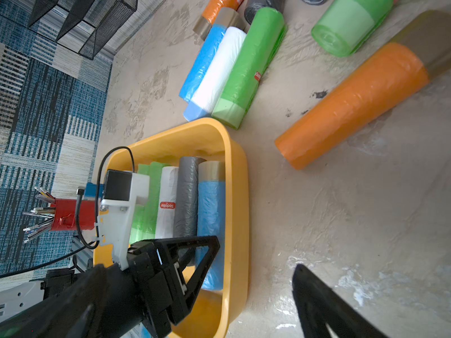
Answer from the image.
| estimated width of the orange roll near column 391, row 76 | 4.1cm. |
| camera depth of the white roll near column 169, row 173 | 32.3cm. |
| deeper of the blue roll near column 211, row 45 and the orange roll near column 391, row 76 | The blue roll. |
